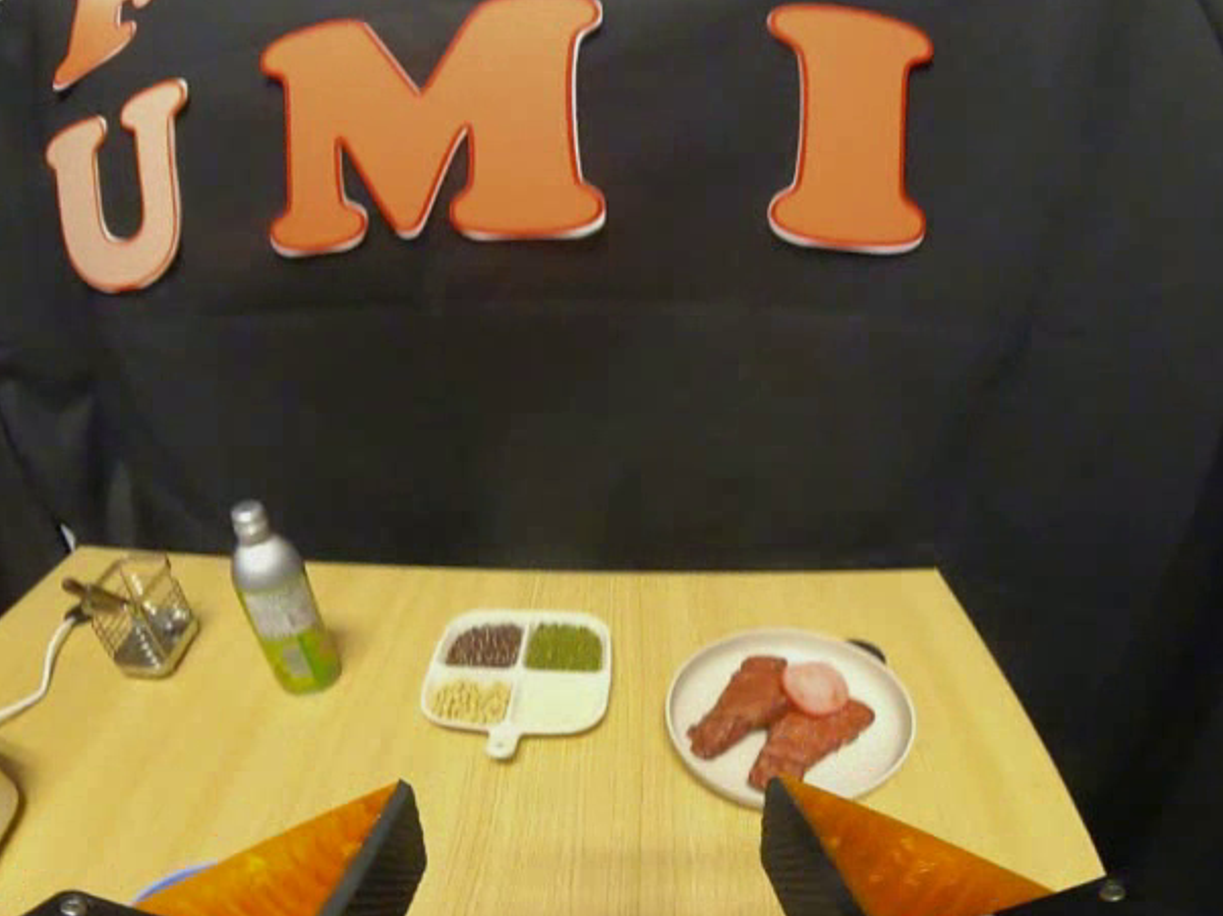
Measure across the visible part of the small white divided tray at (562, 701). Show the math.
Real span ≈ 16.1 cm
Opposite edges: (424, 683), (609, 683)
Span in pixels = 609 − 424 = 185 px
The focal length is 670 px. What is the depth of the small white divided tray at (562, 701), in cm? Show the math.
Depth = focal length × real span ÷ span in pixels = 670 × 16.1 ÷ 185 = 58.3 cm
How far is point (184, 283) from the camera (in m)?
0.58
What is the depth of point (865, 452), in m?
0.57
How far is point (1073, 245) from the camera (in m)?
0.40
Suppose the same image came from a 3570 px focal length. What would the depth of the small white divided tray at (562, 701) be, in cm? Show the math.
Depth = focal length × real span ÷ span in pixels = 3570 × 16.1 ÷ 185 = 310.7 cm
